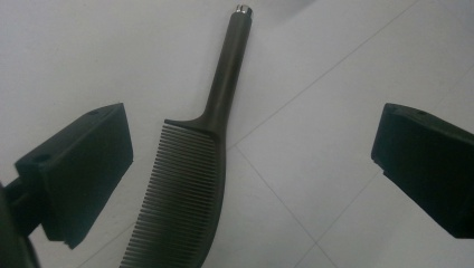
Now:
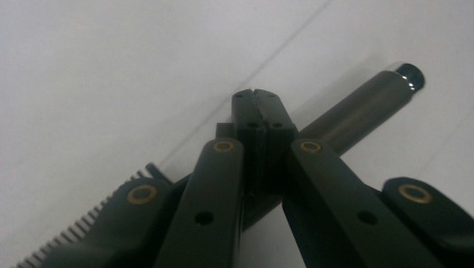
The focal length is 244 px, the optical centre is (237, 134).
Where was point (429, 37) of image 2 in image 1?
[389, 92]
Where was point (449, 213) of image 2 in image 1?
on the gripper
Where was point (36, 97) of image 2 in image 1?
[185, 94]
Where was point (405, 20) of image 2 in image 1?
[375, 82]
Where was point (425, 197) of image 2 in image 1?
on the gripper
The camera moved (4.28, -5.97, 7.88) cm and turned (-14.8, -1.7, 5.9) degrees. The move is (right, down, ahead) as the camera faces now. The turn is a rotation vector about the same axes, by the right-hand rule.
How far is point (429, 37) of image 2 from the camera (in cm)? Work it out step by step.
In image 1: (389, 92)
Lens distortion: small
Without the rotation = (389, 92) rotated by (14.8, 1.7, -5.9) degrees = (405, 3)
Parallax in y = 3 - 37 = -34 px
Pixels from centre = 3 - 134 = -131 px
Depth = (focal length × move down - pixels from centre × move ahead) / parallax = (244 × (-5.97) - (-131) × 7.88) / (-34) = (-1456.68 - (-1032.28)) / (-34) = -424.4 / (-34) = 12.5 cm
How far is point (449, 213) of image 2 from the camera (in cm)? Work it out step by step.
In image 1: it moves with the camera, so can't triangulate
Estimated depth ≈ 5.6 cm
